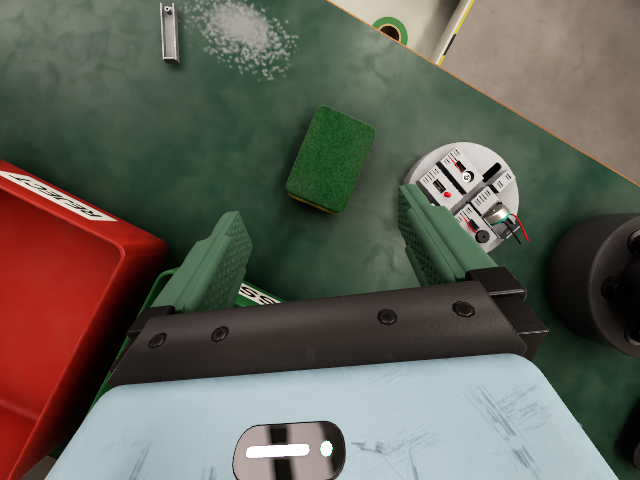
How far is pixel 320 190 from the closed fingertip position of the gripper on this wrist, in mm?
101

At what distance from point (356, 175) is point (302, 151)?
0.059 metres

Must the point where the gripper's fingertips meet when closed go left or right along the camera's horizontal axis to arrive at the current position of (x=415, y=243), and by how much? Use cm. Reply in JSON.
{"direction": "right", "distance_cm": 4.7}

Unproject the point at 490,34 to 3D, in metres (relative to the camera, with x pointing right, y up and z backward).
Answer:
(0.719, 0.867, -1.036)

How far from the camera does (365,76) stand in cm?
27.6

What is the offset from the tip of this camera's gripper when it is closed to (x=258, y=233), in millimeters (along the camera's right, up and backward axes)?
(-69, -6, -124)

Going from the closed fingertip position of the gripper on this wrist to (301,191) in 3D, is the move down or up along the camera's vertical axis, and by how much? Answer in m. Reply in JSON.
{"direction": "up", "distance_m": 0.035}

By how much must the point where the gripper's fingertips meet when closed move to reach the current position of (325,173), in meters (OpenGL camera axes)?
(0.006, 0.053, -0.093)

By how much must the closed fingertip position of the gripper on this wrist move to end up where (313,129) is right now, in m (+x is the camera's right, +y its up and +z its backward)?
(-0.006, 0.096, -0.091)

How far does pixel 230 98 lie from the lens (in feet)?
0.885

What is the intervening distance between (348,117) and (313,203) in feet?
0.303

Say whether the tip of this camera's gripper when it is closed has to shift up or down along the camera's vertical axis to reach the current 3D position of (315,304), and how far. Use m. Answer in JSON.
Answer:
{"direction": "down", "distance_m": 0.031}

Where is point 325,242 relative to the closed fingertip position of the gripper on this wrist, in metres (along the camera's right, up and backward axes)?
(0.007, -0.016, -0.128)

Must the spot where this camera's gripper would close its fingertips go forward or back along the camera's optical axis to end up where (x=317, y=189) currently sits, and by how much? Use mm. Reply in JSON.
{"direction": "forward", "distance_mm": 94}

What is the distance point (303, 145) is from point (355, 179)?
6.2cm

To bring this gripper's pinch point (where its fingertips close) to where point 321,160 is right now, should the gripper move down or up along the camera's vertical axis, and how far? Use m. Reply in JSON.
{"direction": "up", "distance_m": 0.066}

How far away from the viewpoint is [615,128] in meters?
1.080

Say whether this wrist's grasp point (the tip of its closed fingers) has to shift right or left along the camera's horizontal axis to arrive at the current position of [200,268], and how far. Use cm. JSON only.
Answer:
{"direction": "left", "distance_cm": 5.2}

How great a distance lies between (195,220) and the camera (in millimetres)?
273

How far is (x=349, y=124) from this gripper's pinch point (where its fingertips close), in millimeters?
141
